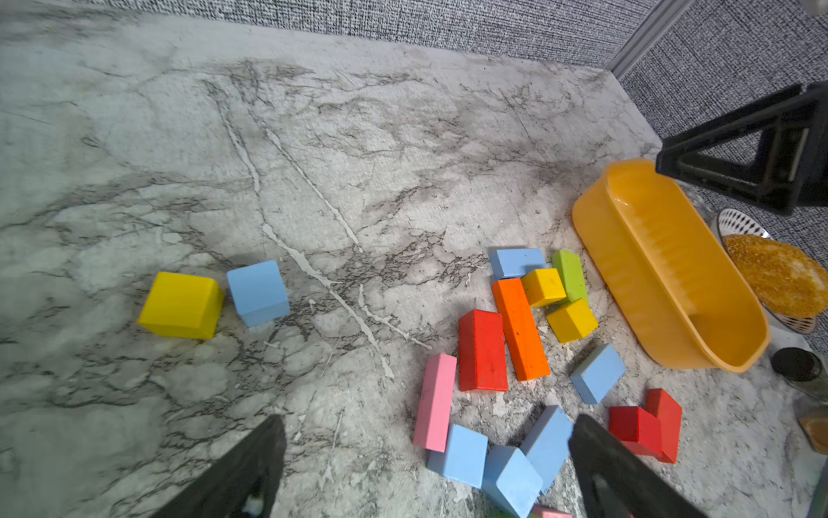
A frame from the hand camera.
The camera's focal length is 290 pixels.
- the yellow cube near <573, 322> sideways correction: Right by 142 mm.
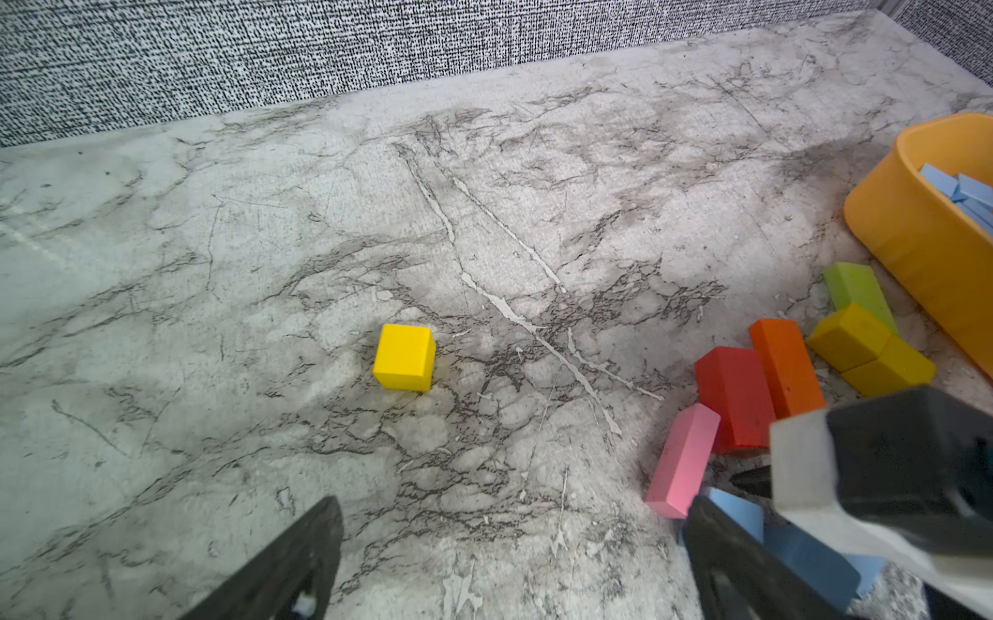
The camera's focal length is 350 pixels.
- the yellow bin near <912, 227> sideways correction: Right by 311 mm.
